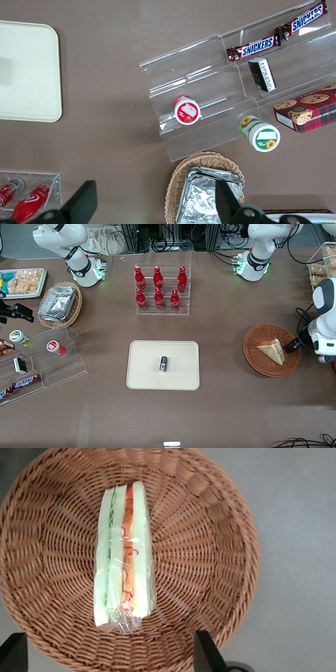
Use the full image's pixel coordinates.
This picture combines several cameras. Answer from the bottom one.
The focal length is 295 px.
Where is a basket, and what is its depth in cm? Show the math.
Position in the image: (210, 562)
Opposite edges: (17, 625), (233, 483)
Span in pixels = √((233 - 17)² + (625 - 483)²) = 258 px
Actual span ≈ 29.1 cm
Depth = focal length × actual span / span in pixels = 295 × 29.1 / 258 = 33.3 cm
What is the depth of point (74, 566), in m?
0.364
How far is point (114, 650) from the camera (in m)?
0.366
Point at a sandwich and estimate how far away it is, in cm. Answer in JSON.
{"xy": [125, 557], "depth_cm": 27.5}
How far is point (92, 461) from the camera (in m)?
0.328
